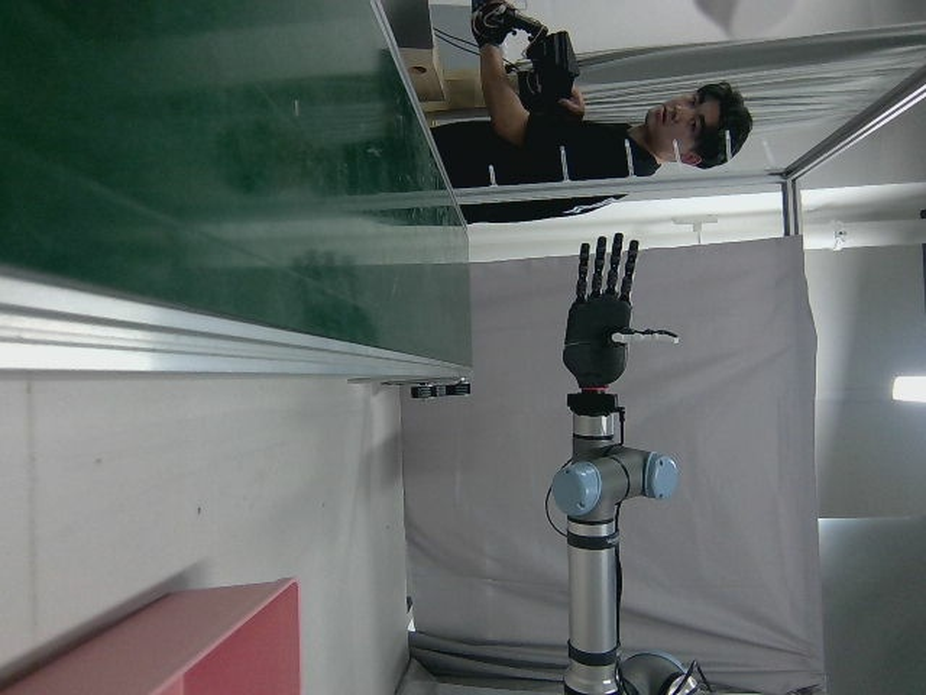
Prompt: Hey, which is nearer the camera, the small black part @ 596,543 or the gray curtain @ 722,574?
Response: small black part

